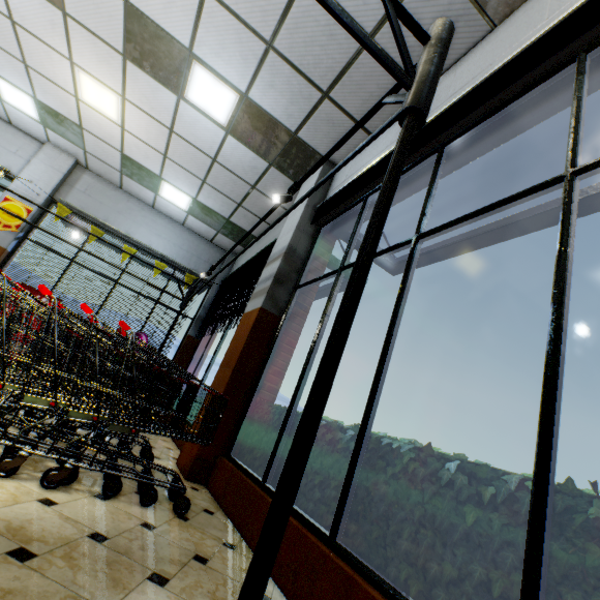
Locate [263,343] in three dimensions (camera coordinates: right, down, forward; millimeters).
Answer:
(-496, 590, 4384)

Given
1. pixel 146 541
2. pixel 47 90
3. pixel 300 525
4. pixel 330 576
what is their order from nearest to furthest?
pixel 330 576 < pixel 146 541 < pixel 300 525 < pixel 47 90

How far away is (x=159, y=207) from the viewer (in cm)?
900

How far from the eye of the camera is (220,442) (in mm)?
3911

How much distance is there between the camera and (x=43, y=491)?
2040 mm

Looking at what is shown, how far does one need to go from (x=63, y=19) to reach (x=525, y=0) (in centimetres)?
594

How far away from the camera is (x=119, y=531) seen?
1.94m

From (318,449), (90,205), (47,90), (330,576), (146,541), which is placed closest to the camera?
(330,576)

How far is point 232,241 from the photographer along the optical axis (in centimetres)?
930

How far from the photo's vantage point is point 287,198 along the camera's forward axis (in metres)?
3.65

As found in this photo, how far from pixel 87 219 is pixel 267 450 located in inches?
316

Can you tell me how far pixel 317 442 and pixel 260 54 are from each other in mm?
4677

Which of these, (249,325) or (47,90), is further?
(47,90)

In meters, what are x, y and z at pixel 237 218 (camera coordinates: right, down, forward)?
(-1.55, -1.98, 8.11)

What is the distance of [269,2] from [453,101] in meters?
2.46

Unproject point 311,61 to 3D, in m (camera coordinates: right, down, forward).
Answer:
(0.14, -2.96, 4.18)

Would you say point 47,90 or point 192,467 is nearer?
point 192,467

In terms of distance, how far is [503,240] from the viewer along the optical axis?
4130mm

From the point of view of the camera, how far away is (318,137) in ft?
16.9

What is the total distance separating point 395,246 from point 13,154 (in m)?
9.54

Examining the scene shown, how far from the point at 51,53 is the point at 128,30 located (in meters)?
1.98

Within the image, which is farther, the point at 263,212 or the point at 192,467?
the point at 263,212

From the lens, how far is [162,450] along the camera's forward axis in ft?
15.5
